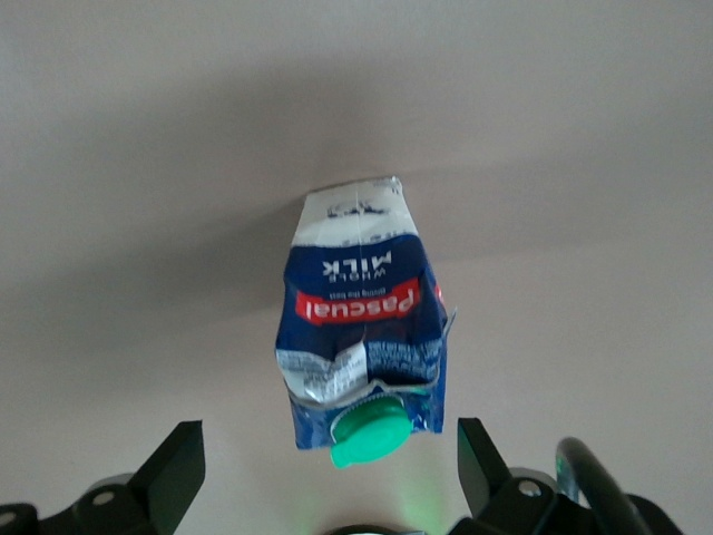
The distance from the camera to the spot at <126, 469> is 0.476 m.
The distance from the spot at <44, 315> to the spot at <475, 65> is 0.403 m.
The distance between the lens and the spot at <362, 274> is 0.199 m.
Comparing the spot at <44, 315> and the spot at <205, 436>, the smaller distance from the camera belongs to the spot at <44, 315>.
As for the spot at <311, 89> and the spot at <641, 409>, the farther away is the spot at <641, 409>.
